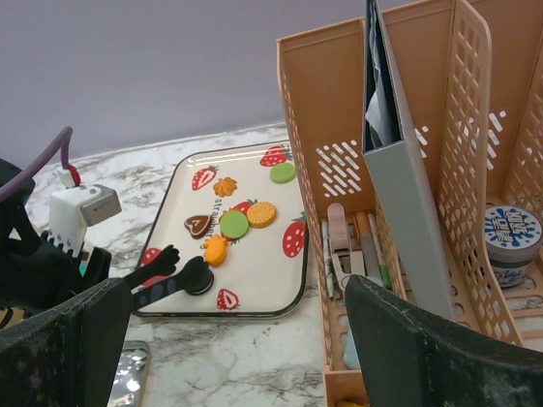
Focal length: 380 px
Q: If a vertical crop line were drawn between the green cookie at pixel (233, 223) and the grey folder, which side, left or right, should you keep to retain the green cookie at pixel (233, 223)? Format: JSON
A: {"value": "left"}
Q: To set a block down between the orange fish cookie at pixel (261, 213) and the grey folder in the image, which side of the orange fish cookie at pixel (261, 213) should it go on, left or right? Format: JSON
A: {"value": "right"}
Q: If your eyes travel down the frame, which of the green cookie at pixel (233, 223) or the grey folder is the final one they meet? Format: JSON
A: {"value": "the green cookie"}
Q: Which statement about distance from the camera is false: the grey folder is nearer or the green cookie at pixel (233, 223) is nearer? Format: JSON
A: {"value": "the green cookie is nearer"}
